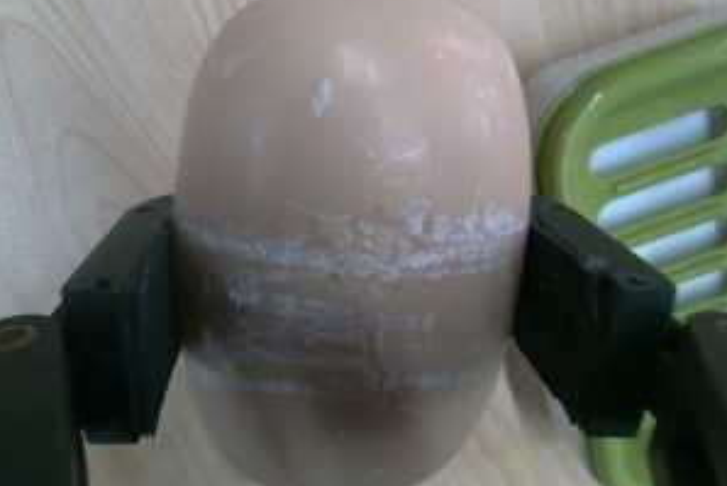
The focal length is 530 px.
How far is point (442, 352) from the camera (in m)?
0.08
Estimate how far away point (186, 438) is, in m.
0.17
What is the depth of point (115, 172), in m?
0.14
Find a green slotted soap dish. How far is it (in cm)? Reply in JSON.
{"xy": [723, 179], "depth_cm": 15.5}
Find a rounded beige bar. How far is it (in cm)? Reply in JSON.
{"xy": [347, 225], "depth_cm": 7.3}
